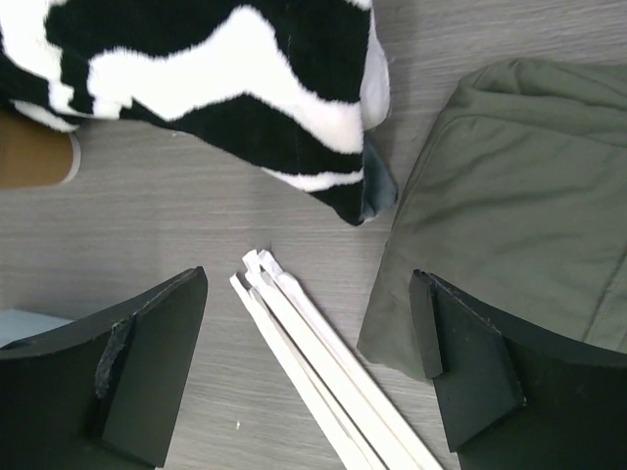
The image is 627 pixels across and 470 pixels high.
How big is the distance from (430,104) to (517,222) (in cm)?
10.8

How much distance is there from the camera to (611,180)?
0.231m

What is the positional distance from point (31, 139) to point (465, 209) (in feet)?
1.209

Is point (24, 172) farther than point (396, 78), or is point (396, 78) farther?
point (24, 172)

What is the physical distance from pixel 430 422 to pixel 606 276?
16.9 centimetres

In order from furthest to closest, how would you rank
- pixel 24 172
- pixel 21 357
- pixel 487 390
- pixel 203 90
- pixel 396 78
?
pixel 24 172, pixel 396 78, pixel 203 90, pixel 487 390, pixel 21 357

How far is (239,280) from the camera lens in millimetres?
349

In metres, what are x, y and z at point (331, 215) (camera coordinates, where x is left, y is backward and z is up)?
(-0.014, -0.318, 0.016)

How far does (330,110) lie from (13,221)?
41.5cm

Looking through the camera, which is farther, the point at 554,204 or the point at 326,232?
the point at 326,232

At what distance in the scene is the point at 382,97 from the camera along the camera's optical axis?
24.0cm

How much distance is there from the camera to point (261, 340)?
1.140ft

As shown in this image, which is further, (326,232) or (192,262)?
(192,262)

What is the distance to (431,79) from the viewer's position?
28.5 centimetres

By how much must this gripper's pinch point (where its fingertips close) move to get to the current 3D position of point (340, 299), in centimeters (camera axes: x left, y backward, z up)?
(-2.4, -17.2, -3.6)

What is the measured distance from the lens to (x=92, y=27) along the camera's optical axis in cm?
20.4

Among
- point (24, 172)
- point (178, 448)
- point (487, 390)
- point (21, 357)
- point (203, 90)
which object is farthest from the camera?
point (178, 448)

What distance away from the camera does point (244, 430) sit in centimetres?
36.1

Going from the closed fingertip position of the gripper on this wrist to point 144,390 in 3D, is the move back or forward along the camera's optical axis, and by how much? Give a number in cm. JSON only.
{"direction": "back", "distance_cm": 5.1}

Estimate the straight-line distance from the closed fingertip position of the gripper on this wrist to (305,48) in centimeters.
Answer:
13.3

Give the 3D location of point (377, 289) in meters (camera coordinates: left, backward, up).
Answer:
(-0.046, -0.284, -0.040)

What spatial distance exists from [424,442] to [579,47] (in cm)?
31.2

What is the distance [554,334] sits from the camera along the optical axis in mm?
88

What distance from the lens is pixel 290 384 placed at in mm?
342

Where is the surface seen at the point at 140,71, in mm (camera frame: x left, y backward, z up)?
(98, -214, 92)

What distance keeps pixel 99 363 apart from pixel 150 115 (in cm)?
23.0

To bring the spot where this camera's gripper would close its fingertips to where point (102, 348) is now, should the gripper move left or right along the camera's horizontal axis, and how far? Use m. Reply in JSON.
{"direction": "left", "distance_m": 0.042}
